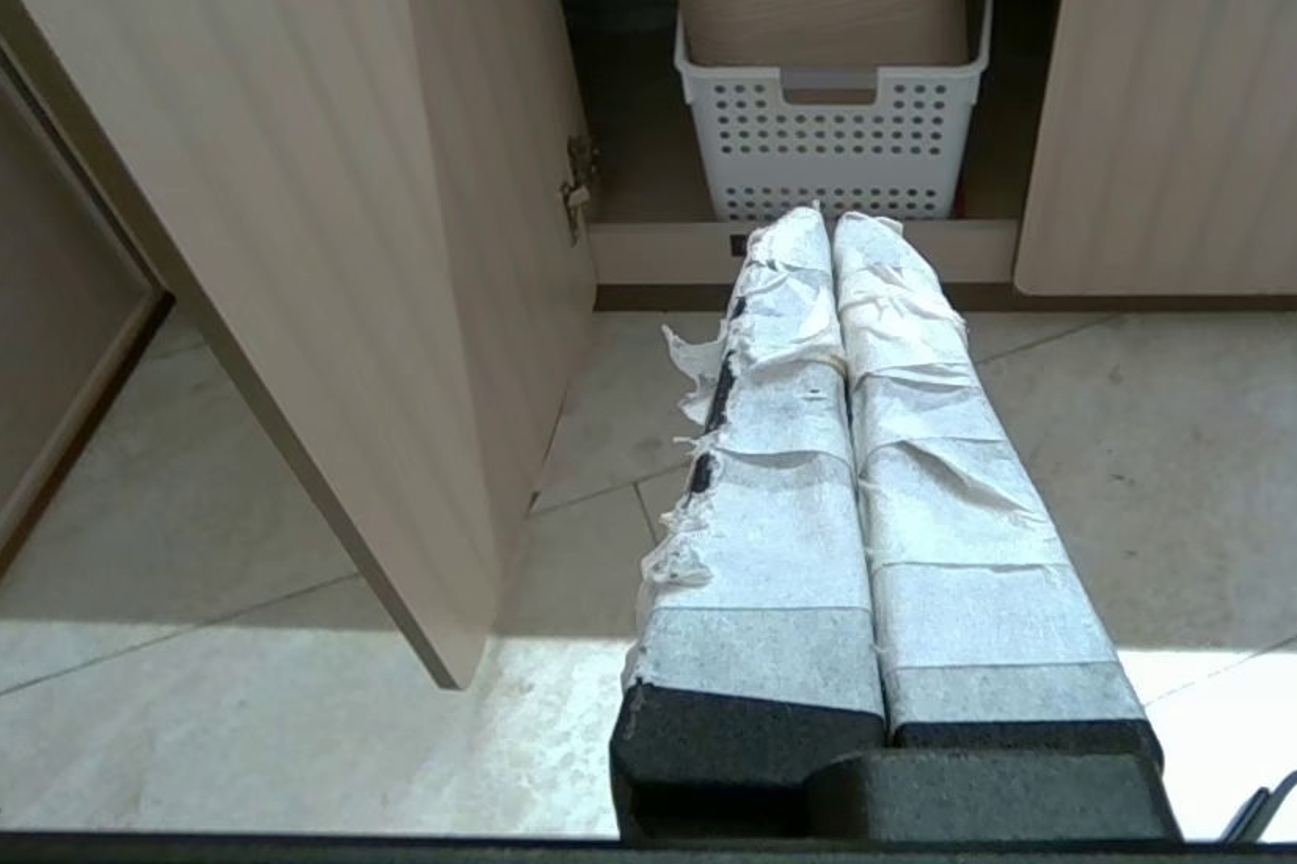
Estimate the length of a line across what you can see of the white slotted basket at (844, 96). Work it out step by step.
Physical span: about 25.1 cm
Edge pixels: (698, 135), (986, 60)
Span in pixels = sqrt((986 - 698)^2 + (135 - 60)^2) = 298 px
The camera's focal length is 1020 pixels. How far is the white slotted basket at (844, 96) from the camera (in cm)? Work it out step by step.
Distance = focal length * physical span / span in pixels = 1020 * 25.1 / 298 = 85.9 cm
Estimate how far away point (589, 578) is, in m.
0.830
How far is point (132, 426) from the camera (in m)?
0.969
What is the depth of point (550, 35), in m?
0.826
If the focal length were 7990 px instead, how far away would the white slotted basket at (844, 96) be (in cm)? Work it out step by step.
Distance = focal length * physical span / span in pixels = 7990 * 25.1 / 298 = 673.0 cm
